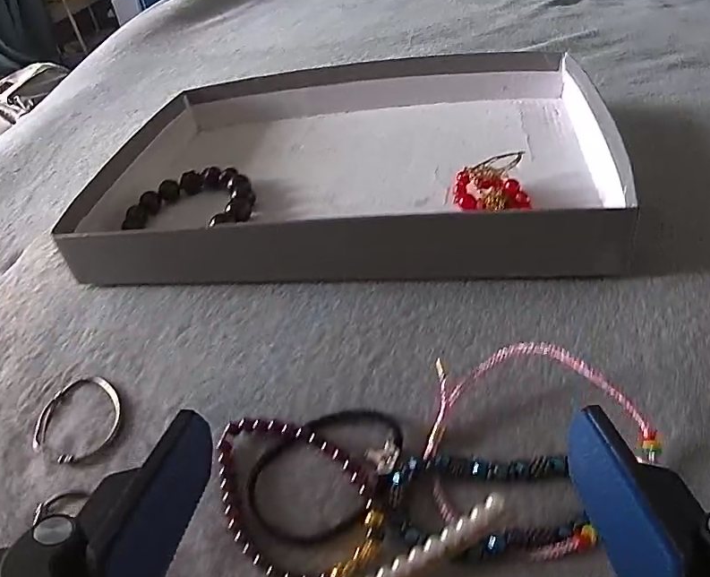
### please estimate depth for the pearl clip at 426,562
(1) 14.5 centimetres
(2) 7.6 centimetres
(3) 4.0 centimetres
1

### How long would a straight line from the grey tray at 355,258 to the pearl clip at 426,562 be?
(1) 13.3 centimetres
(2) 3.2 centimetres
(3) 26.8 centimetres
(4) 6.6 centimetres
1

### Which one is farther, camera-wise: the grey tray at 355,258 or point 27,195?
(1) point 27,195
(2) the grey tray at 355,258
1

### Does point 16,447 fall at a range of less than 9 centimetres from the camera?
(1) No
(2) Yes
1

